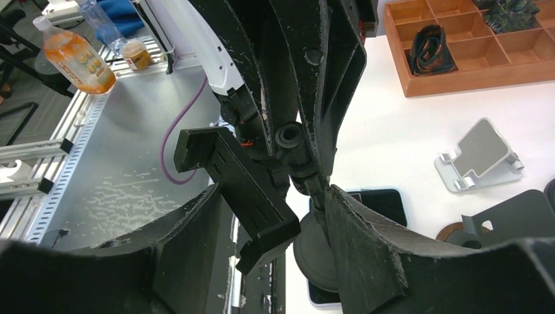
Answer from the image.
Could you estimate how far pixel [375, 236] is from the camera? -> Approximately 8cm.
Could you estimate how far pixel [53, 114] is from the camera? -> Approximately 207cm.
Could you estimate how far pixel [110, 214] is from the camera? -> Approximately 55cm.
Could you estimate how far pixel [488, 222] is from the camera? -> Approximately 37cm.
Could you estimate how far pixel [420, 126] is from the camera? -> Approximately 52cm.
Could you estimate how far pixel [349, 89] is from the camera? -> Approximately 17cm.
